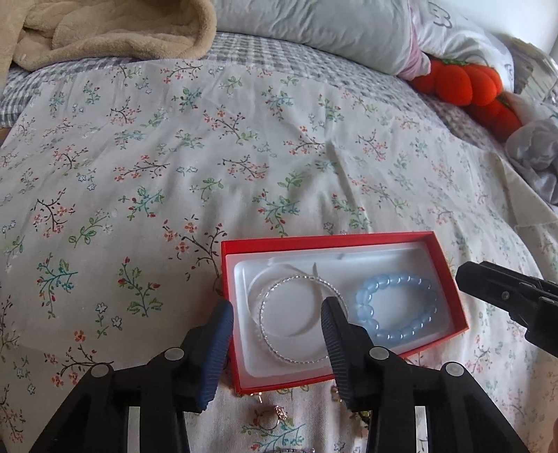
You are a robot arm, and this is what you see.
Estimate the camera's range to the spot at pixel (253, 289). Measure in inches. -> Around 6.7 in.
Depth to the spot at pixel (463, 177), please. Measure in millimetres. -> Somewhere near 396 mm.
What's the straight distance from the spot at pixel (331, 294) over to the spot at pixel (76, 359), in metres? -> Somewhere around 0.200 m.
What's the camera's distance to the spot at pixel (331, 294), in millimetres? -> 177 mm, roughly.
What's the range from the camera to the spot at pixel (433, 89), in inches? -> It's roughly 23.5 in from the lens.
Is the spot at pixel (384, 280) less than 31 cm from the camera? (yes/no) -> Yes
